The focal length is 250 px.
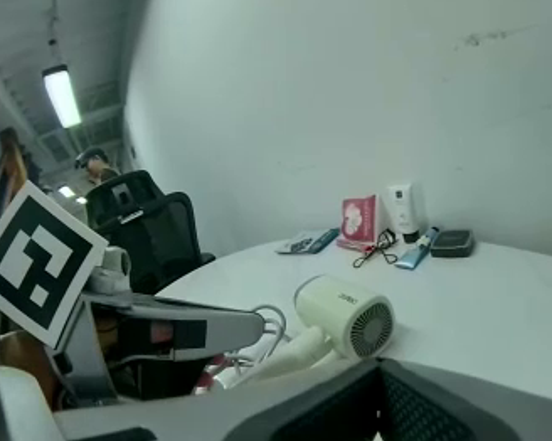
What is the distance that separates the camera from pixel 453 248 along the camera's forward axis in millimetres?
312

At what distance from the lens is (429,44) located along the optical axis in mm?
294

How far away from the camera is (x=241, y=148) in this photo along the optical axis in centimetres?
89.0

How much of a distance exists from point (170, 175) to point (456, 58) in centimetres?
192.8

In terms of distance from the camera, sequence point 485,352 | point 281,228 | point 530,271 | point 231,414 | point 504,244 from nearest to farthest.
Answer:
1. point 231,414
2. point 485,352
3. point 530,271
4. point 504,244
5. point 281,228

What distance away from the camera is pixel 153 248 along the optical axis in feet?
3.737

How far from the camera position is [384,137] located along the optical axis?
0.426 meters

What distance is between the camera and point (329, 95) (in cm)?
49.7

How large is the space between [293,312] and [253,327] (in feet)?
0.693

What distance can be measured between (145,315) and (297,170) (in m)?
0.573

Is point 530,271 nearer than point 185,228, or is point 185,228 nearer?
point 530,271

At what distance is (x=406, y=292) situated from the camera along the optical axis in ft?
0.992

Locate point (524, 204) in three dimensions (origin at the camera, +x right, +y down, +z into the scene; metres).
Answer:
(0.348, -0.031, 0.248)

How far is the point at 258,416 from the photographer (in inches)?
2.65

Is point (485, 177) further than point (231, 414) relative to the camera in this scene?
Yes

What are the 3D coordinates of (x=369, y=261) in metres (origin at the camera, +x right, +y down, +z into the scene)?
(0.163, 0.074, 0.430)

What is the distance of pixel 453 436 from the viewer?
0.147 ft

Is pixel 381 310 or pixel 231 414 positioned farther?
pixel 381 310

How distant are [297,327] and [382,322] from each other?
14.9 centimetres

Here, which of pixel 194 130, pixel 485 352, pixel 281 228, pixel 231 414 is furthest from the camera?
pixel 194 130

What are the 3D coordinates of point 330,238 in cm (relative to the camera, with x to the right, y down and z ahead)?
(12.9, 4.2, 60.7)

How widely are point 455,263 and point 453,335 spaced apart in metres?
0.146

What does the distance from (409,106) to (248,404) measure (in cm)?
44.0
